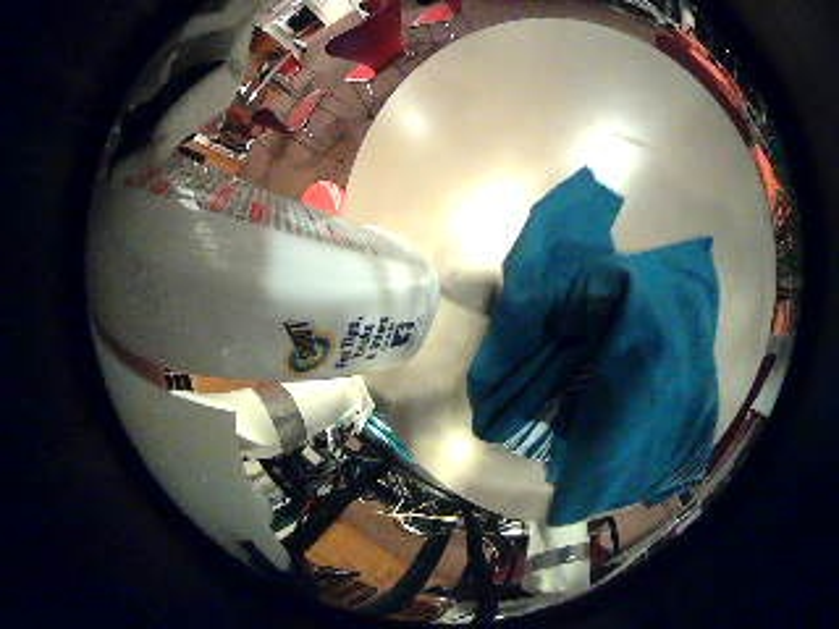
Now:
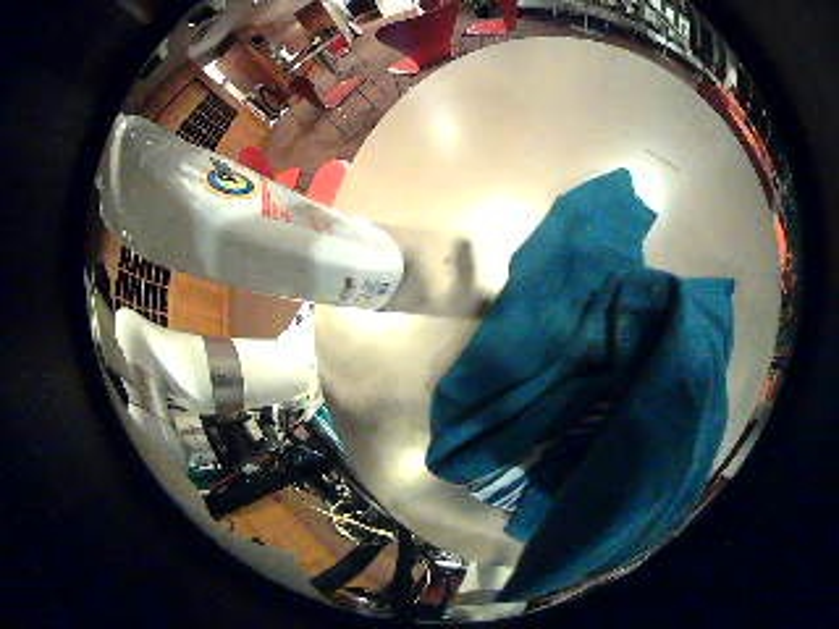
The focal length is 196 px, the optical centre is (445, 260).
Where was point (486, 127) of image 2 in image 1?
[459, 143]
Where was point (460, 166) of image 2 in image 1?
[444, 187]
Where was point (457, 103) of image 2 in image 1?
[427, 121]
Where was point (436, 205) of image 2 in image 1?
[432, 228]
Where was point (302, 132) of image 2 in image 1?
[273, 159]
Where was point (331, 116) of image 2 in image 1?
[298, 138]
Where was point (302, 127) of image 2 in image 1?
[272, 154]
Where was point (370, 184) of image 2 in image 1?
[368, 217]
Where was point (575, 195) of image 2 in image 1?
[547, 202]
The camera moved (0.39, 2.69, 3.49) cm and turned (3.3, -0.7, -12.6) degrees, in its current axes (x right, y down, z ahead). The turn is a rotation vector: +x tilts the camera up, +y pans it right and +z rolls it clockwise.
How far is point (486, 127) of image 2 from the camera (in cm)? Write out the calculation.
Same point in image 1: (459, 143)
Lens distortion: too large to triangulate
Estimated depth ≈ 19.8 cm
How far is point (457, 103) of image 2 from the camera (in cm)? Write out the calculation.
Same point in image 1: (427, 121)
Lens distortion: too large to triangulate
Estimated depth ≈ 22.4 cm
